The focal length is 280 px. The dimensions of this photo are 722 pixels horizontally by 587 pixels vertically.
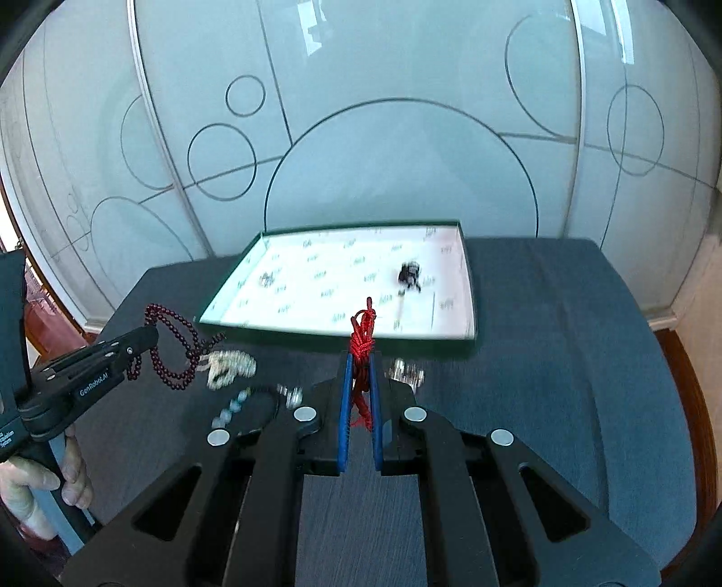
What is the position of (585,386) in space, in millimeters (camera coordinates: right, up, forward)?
(221, -93, 195)

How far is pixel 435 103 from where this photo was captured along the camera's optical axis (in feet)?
1.02

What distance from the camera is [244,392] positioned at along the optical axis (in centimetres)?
25.9

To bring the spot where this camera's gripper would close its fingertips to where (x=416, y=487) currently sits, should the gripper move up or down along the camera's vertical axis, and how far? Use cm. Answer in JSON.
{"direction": "down", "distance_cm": 11.5}

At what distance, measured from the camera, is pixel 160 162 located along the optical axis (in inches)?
15.80

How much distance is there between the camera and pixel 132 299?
0.46m

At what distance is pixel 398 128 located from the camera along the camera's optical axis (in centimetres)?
34.7

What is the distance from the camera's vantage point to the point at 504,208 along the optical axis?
40.3 centimetres

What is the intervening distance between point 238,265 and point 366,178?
0.24m

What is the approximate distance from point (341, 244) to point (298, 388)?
0.25m

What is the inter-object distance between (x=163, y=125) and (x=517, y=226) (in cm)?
67.1

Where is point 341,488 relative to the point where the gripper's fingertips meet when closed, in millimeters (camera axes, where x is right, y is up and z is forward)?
(-17, -120, 52)

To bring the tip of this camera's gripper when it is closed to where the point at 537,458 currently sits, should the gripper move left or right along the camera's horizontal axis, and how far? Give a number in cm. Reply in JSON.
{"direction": "right", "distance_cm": 4.6}

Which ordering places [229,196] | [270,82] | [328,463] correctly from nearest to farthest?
[328,463], [270,82], [229,196]

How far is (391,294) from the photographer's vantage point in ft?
1.11

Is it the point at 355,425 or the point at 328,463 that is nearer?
the point at 328,463

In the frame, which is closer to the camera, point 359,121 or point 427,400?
point 427,400

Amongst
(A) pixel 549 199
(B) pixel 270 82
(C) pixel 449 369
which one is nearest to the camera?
(C) pixel 449 369

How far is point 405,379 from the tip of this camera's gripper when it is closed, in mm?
131

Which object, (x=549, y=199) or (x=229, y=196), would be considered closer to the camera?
(x=549, y=199)

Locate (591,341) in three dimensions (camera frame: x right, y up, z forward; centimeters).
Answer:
(25.7, -5.6, 22.8)

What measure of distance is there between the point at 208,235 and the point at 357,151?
356mm

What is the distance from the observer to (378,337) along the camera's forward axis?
0.25 metres

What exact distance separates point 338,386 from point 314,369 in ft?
0.63

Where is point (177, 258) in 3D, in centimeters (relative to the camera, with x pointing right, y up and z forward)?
(-45.3, 8.1, 57.2)

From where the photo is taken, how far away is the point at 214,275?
451mm

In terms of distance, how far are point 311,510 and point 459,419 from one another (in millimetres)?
145
